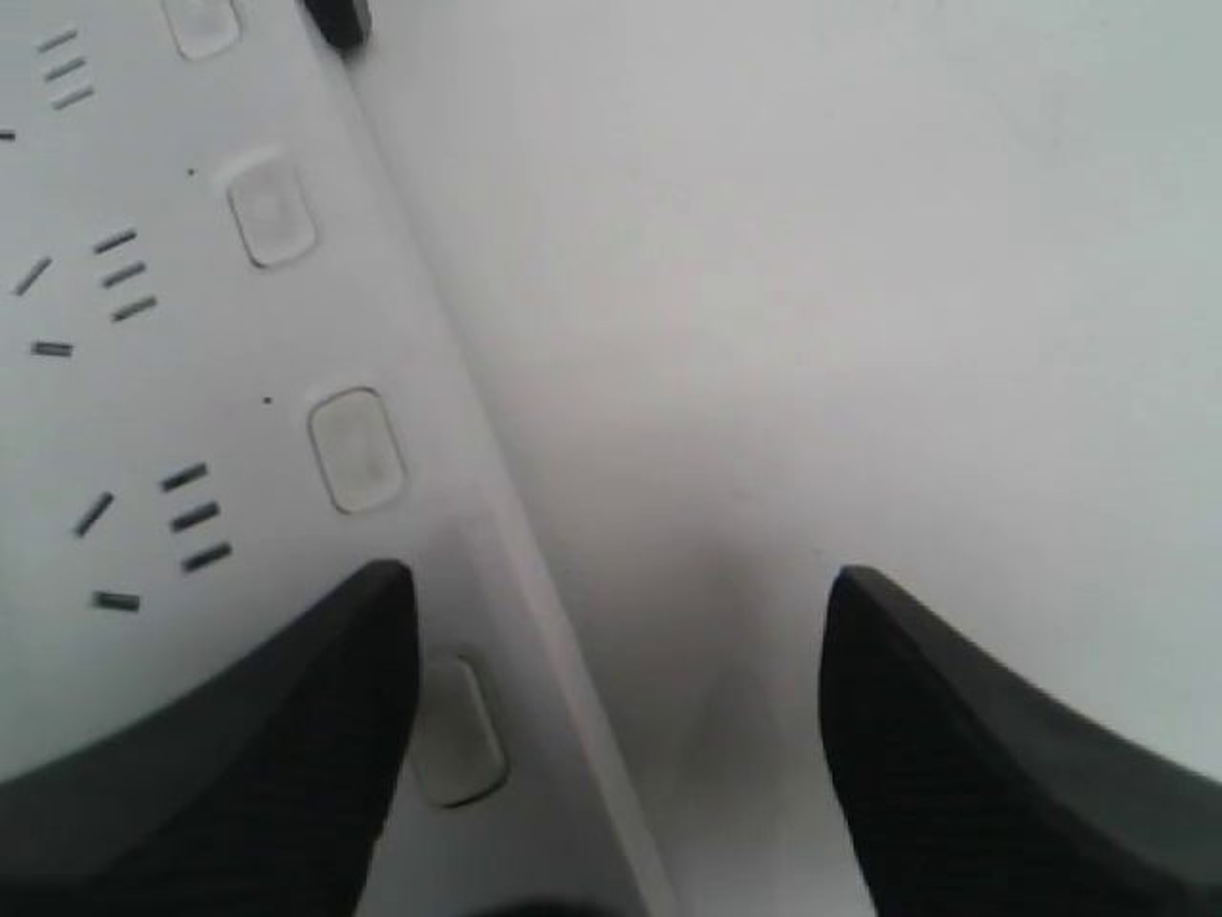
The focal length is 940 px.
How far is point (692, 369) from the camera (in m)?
0.156
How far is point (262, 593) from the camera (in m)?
0.129
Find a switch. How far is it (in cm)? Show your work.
Location: (459, 728)
Edges: (423, 662), (474, 801)
Size in the image = √((474 - 423)² + (801 - 662)²) = 148 px
Real size ≈ 1.8 cm
Depth = focal length · real size / size in the image = 940 · 1.8 / 148 = 11.4 cm
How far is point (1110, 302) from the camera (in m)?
0.151
